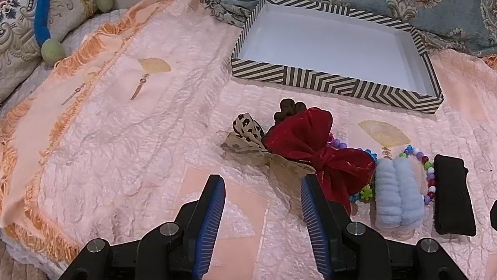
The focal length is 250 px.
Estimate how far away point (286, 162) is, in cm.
23.2
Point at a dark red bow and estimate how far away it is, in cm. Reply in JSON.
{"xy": [300, 136], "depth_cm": 22.8}
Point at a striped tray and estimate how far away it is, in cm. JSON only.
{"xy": [251, 70], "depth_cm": 35.4}
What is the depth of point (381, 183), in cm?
22.3
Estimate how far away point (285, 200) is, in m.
0.239
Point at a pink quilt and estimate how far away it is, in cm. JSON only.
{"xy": [119, 138], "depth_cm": 27.6}
